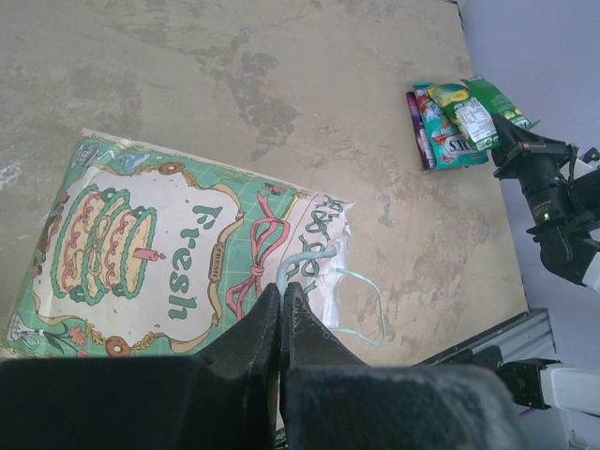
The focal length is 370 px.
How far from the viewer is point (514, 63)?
784 mm

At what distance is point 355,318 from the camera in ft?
1.846

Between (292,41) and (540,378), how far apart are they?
634 mm

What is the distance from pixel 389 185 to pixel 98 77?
45.6 cm

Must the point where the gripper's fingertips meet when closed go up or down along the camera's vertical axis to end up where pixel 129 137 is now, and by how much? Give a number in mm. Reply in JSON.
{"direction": "up", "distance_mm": 135}

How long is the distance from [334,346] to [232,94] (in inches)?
19.36

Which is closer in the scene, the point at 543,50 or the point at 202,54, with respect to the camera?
the point at 202,54

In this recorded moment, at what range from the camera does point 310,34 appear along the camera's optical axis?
0.600 m

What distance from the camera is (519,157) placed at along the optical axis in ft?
1.836

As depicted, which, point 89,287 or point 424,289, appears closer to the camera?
point 89,287

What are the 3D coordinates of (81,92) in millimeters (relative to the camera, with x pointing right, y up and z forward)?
(-260, 158, 419)

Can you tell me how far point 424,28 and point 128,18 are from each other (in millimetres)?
576

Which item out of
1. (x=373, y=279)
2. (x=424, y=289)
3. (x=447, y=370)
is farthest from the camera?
(x=424, y=289)

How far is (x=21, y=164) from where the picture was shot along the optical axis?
380 mm

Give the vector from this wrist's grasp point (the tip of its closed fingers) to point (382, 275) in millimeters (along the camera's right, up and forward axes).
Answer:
(135, -52, 452)

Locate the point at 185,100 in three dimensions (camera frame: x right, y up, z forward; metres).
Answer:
(-0.158, 0.168, 0.478)

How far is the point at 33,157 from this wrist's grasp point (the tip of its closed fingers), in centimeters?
38.4

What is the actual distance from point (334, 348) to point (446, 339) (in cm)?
64.4

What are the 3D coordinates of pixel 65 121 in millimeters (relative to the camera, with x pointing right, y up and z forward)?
(-270, 120, 406)

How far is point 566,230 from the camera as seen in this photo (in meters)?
0.499

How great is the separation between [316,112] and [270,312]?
51.8 centimetres

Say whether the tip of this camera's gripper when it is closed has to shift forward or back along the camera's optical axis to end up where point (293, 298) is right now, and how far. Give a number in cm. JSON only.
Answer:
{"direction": "back", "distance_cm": 2.5}

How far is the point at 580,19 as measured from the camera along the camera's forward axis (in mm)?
678

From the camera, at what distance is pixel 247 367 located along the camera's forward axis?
6.9 cm

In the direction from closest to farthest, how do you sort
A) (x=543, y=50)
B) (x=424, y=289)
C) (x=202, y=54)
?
(x=202, y=54) < (x=424, y=289) < (x=543, y=50)

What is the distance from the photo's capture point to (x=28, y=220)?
376 millimetres

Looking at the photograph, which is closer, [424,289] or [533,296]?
[424,289]
